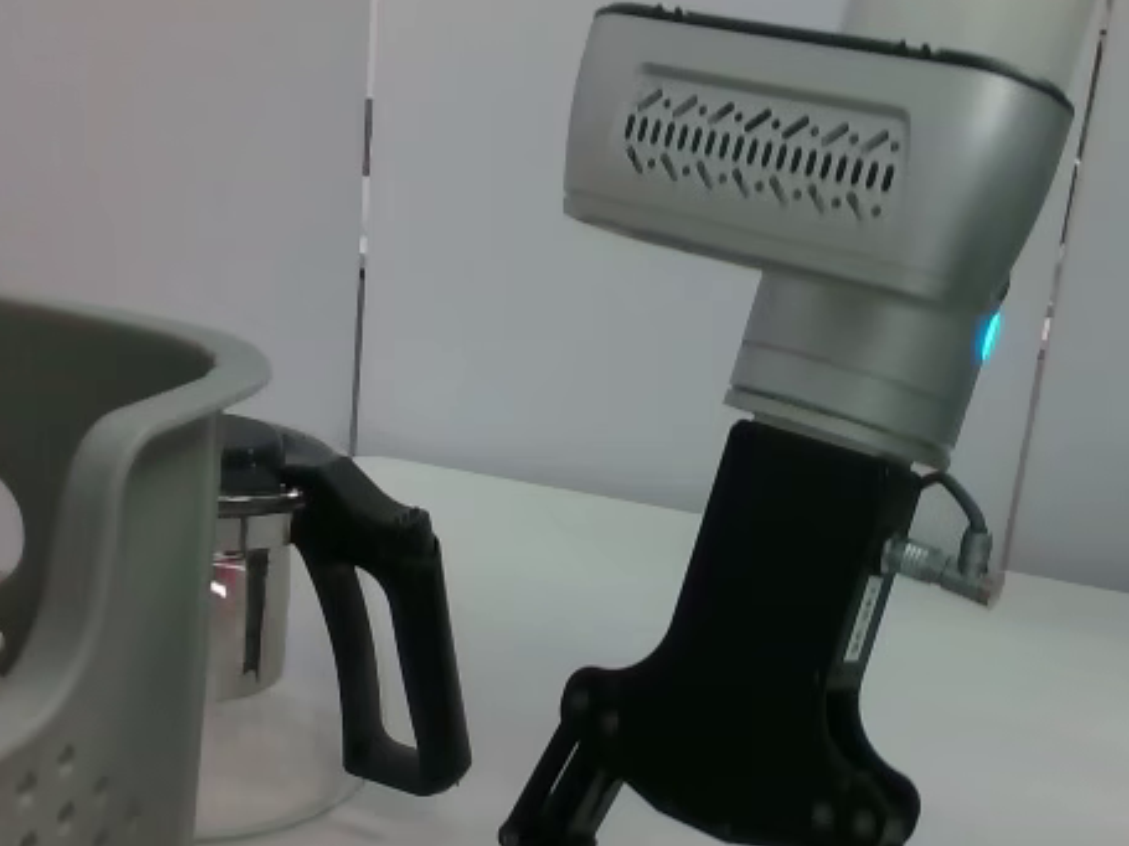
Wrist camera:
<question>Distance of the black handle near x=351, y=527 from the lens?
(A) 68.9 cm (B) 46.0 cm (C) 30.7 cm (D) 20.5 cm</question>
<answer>(B)</answer>
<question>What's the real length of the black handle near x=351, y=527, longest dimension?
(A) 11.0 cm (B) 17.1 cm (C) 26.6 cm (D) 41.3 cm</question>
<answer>(A)</answer>
